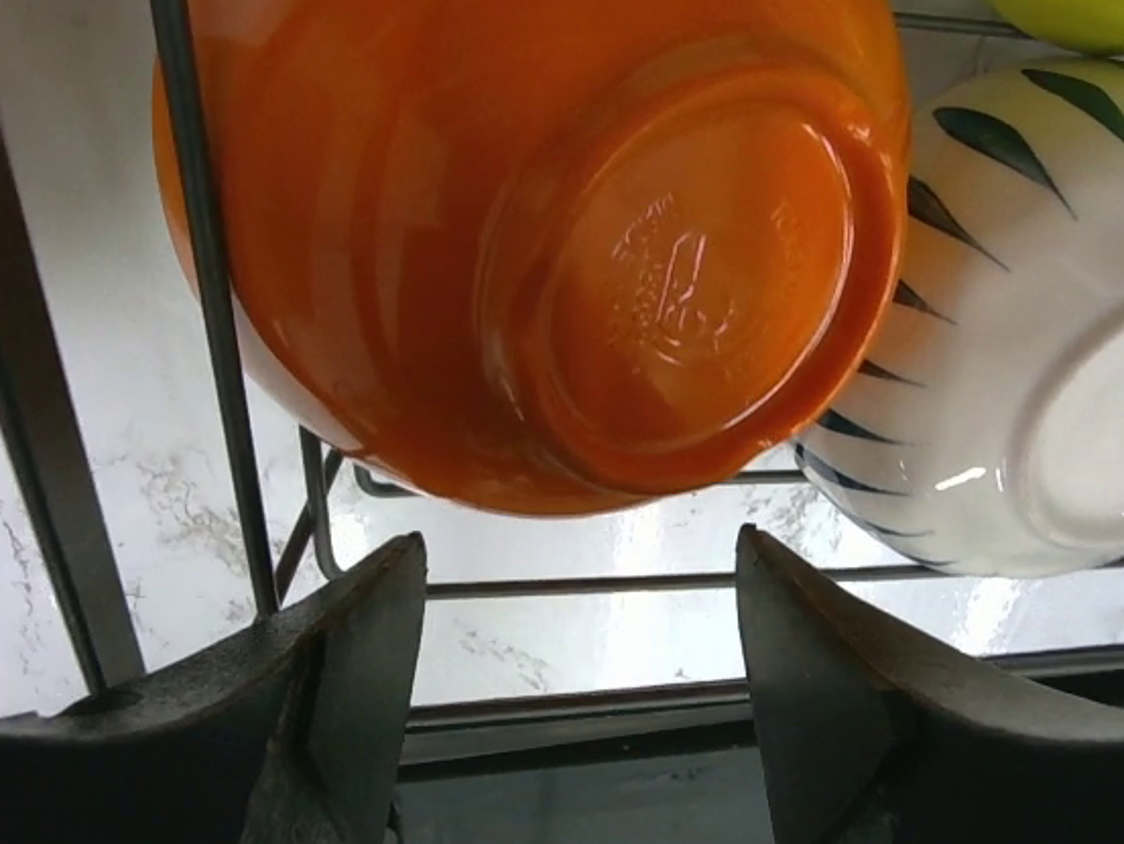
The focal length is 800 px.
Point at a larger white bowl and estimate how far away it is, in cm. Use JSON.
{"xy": [1029, 428], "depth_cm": 14.1}
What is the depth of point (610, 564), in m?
0.24
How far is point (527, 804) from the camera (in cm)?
30.5
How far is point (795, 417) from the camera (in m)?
0.12
